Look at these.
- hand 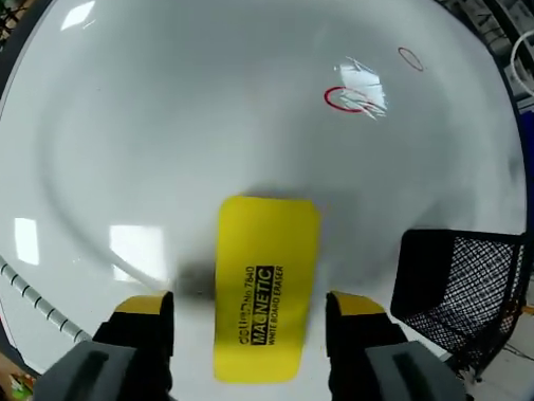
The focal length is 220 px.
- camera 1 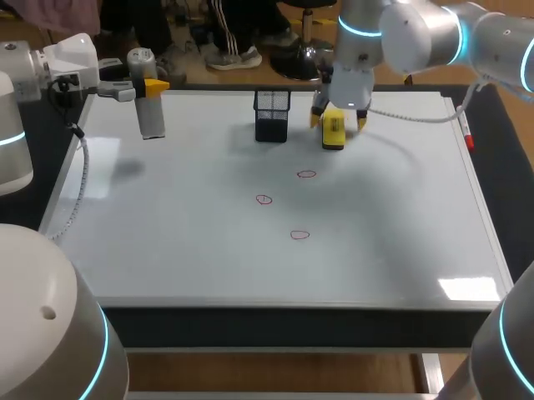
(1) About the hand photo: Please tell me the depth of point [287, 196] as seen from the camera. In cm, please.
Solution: 13.2 cm.
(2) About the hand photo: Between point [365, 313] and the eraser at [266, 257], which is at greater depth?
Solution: The eraser at [266, 257].
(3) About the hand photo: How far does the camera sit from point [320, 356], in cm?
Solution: 13.2 cm.
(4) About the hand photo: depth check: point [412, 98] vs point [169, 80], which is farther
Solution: Point [412, 98].
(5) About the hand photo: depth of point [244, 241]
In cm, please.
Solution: 10.2 cm.
